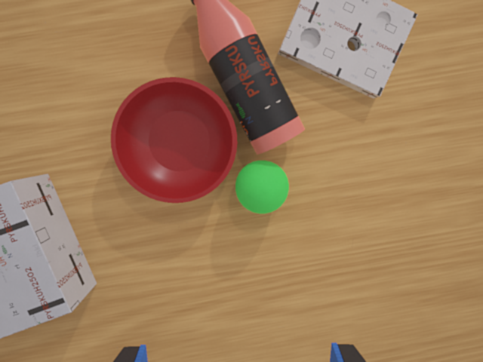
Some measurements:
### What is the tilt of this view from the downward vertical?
8 degrees.

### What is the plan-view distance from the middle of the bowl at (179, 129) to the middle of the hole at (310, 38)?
17.6 cm.

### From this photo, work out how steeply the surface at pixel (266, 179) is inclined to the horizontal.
23 degrees.

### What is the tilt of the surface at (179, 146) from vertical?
90 degrees.

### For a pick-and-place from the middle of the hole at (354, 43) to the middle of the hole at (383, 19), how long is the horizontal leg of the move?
3.9 cm.

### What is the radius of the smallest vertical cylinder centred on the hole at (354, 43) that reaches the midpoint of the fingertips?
22.3 cm.

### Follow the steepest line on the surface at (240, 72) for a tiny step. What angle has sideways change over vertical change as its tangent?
73 degrees.

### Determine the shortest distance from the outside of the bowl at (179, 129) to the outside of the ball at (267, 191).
1.1 cm.

